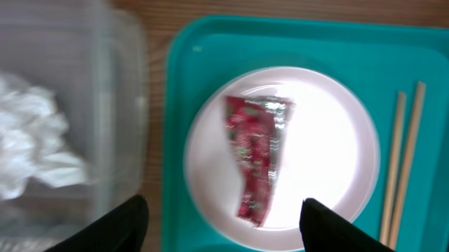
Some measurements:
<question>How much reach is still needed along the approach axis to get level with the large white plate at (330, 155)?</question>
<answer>5.1 inches</answer>
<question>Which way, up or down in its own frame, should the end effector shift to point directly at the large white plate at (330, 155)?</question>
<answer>down</answer>
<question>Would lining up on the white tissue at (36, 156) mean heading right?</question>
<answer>no</answer>
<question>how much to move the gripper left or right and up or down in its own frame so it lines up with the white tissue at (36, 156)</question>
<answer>left: 6.4 inches, down: 1.5 inches</answer>
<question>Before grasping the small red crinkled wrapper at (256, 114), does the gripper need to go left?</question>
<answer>no</answer>
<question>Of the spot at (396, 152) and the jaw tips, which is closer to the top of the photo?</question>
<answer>the spot at (396, 152)</answer>
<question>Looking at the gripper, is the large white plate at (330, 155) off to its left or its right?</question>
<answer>right</answer>
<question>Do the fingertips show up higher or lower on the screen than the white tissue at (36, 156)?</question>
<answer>lower</answer>
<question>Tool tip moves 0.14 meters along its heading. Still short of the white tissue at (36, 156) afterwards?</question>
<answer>no</answer>
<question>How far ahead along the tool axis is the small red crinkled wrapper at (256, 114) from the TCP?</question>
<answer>5.0 inches</answer>
